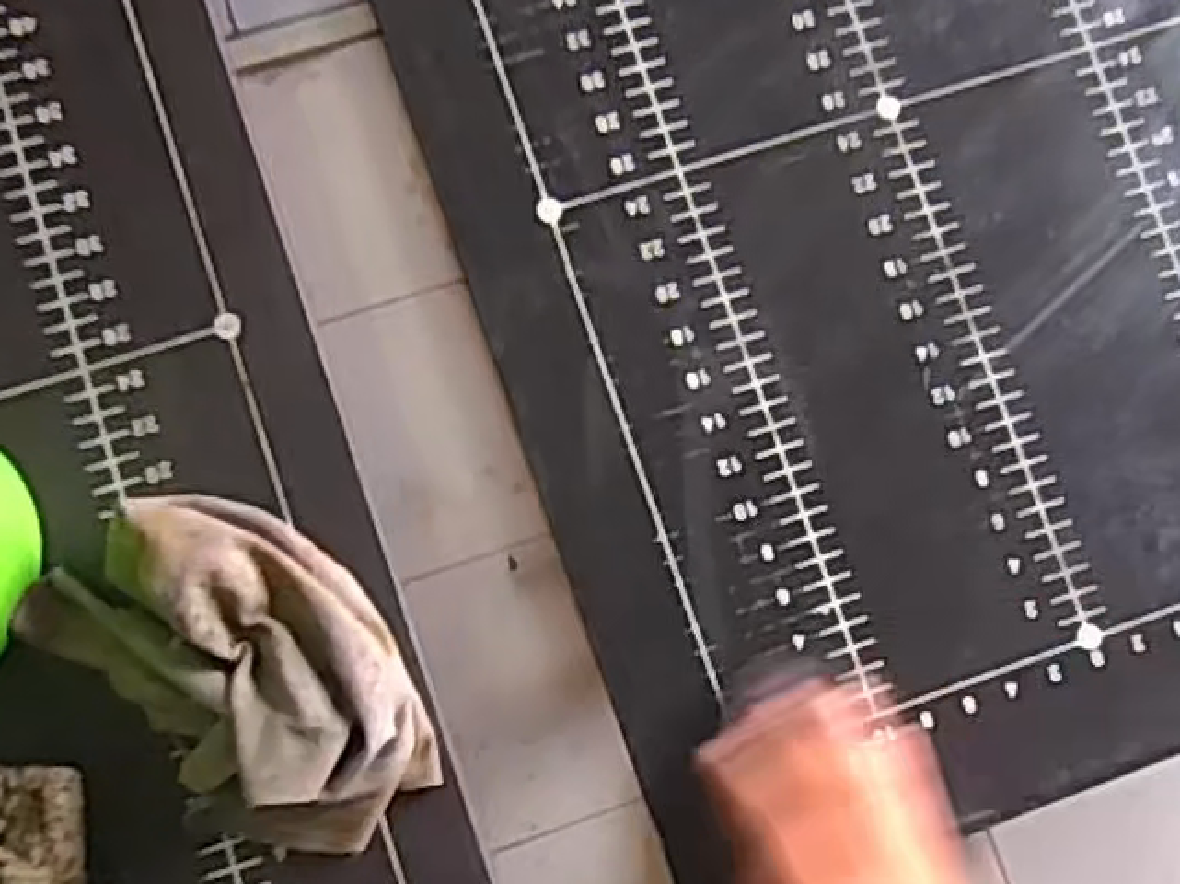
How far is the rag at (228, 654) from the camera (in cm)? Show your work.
Opposite edges: (129, 500), (423, 792)
True size ≈ 15.5 cm
Apparent size = √((423 - 129)² + (792 - 500)²) = 414 px
Focal length ≈ 1240 px
Distance from the camera = focal length · true size / apparent size = 1240 · 15.5 / 414 = 46.4 cm
